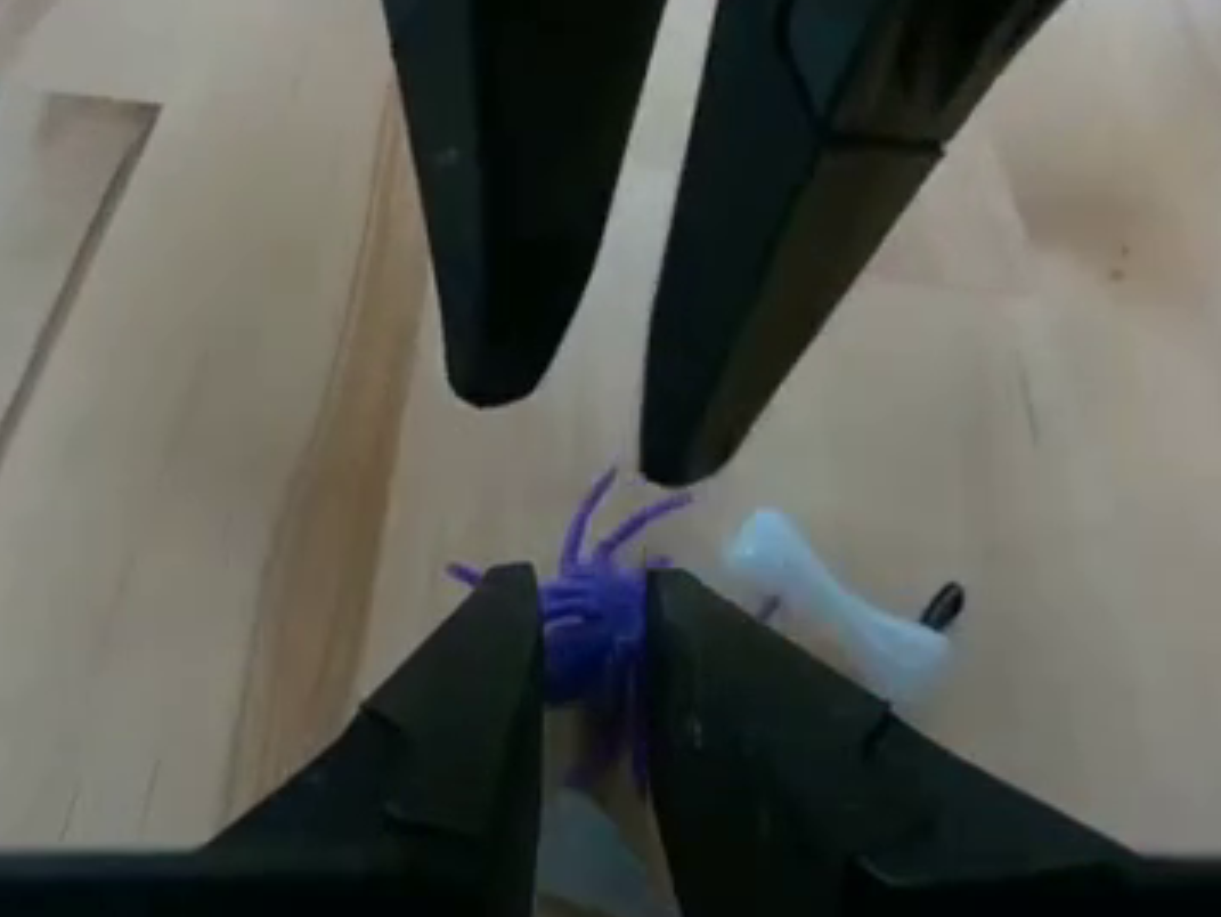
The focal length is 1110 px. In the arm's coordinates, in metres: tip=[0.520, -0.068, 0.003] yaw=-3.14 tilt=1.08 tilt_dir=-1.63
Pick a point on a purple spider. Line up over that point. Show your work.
Purple spider: at (583, 597)
Going straight down, the gripper lands at: (588, 638)
Gap right in the image ≈ 0.000 m
Gap up in the image ≈ 0.005 m
Image right, in the arm's axes = (cos(yaw), sin(yaw)) = (cos(-3.14), sin(-3.14)) = (-1.000, -0.002)
Image up, in the arm's axes = (-sin(yaw), cos(yaw)) = (0.002, -1.000)
Move = gap right × image right + gap up × image up = 0.000 × (-1.000, -0.002) + 0.005 × (0.002, -1.000) = (0.000, -0.005) m
Target = tip + move = (0.520, -0.068) + (0.000, -0.005) = (0.520, -0.073) m
Length of the move = √(0.000² + (-0.005)²) = 0.005 m
Lined up before the move (within 0.02 m)? 0.005 < 0.02, so yes
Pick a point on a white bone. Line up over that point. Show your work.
White bone: at (843, 617)
Going straight down, the gripper lands at: (588, 638)
Gap right in the image ≈ 0.028 m
Gap up in the image ≈ 0.004 m
Image right, in the arm's axes = (cos(yaw), sin(yaw)) = (cos(-3.14), sin(-3.14)) = (-1.000, -0.002)
Image up, in the arm's axes = (-sin(yaw), cos(yaw)) = (0.002, -1.000)
Move = gap right × image right + gap up × image up = 0.028 × (-1.000, -0.002) + 0.004 × (0.002, -1.000) = (-0.028, -0.004) m
Target = tip + move = (0.520, -0.068) + (-0.028, -0.004) = (0.492, -0.072) m
Length of the move = √((-0.028)² + (-0.004)²) = 0.028 m
Lined up before the move (within 0.02 m)? 0.028 ≥ 0.02, so no
